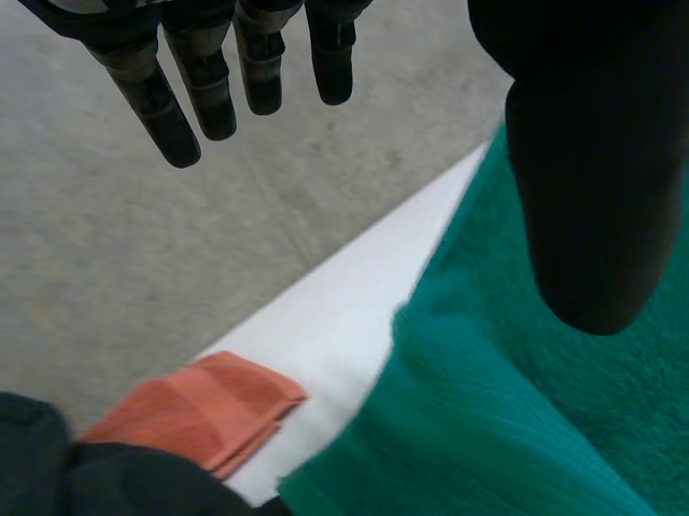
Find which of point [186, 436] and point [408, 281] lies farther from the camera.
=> point [408, 281]
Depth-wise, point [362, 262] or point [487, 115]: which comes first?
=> point [362, 262]
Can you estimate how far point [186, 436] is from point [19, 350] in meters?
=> ~0.287 m
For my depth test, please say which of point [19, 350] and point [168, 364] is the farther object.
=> point [168, 364]
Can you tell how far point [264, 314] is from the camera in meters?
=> ~0.581 m
